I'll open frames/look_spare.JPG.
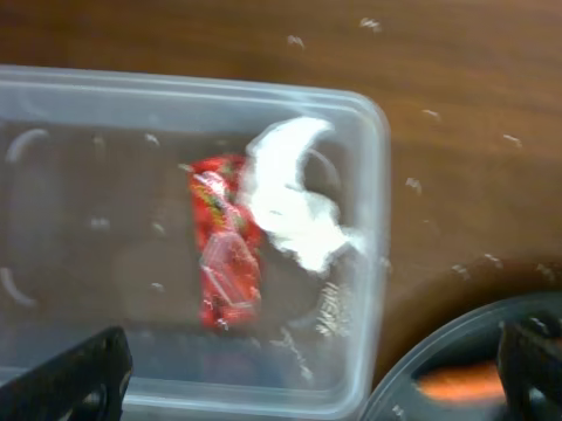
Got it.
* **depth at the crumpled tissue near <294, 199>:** 28.7 centimetres
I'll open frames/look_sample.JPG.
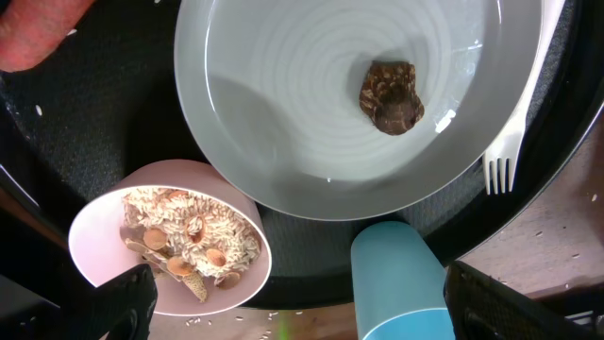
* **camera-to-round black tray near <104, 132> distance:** 18.6 centimetres
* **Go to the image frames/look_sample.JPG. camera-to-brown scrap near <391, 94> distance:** 16.0 centimetres
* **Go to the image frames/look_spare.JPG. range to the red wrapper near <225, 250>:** 30.8 centimetres
